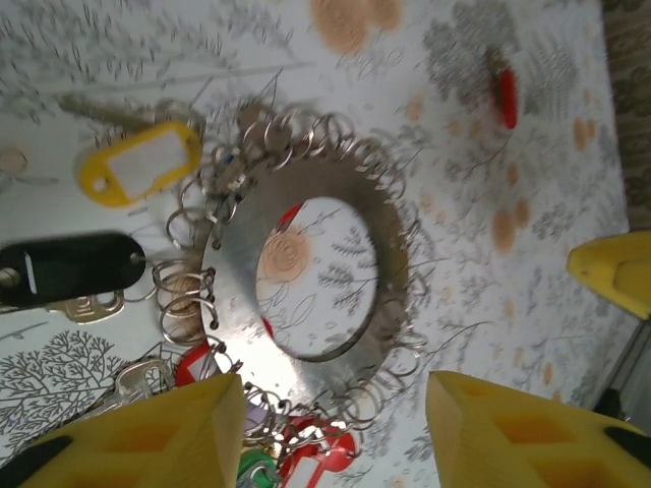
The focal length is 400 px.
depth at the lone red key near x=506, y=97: 33.0 centimetres
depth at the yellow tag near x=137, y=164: 15.8 centimetres
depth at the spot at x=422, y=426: 26.7 centimetres
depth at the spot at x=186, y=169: 17.0 centimetres
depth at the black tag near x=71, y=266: 14.1 centimetres
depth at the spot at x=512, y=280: 34.9 centimetres
